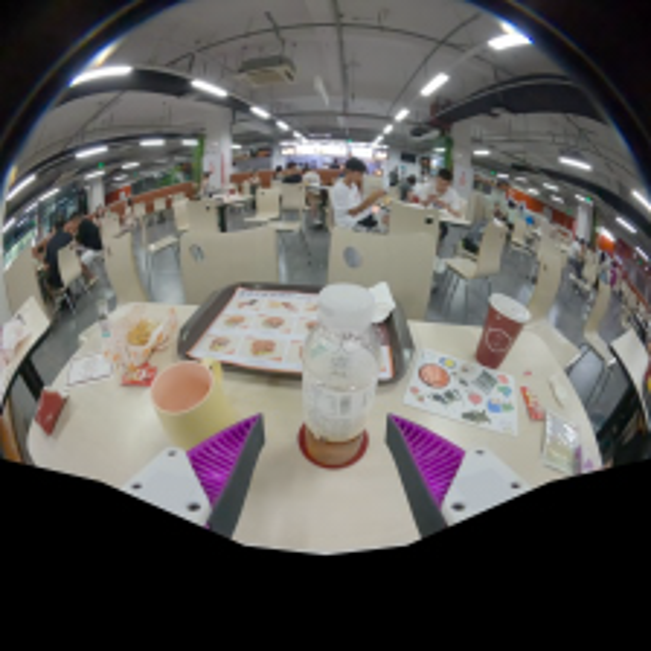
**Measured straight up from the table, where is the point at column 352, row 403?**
126mm

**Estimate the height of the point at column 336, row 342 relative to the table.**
177mm

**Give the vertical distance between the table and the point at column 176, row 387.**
66mm

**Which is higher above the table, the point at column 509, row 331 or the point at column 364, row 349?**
The point at column 364, row 349

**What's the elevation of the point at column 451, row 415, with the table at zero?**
0mm

